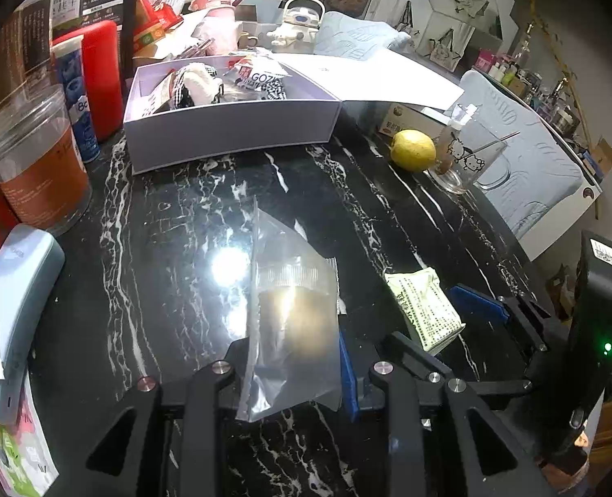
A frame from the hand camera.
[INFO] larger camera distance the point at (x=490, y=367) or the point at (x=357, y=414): the point at (x=490, y=367)
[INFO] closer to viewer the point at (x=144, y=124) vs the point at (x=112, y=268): the point at (x=112, y=268)
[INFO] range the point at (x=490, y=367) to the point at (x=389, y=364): 17.5cm
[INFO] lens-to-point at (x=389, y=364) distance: 7.9cm
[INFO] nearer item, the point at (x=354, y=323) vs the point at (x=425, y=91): the point at (x=354, y=323)
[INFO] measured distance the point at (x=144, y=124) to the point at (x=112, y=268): 12.0cm
